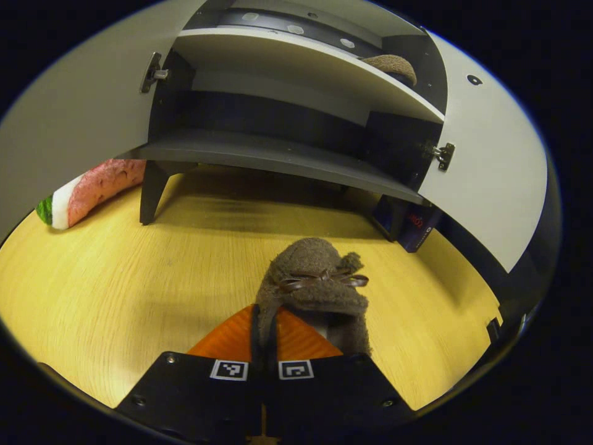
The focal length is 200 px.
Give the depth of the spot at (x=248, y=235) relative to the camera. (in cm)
27cm.
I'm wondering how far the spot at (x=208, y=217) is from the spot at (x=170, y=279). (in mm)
134mm.
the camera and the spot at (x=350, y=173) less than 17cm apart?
No.
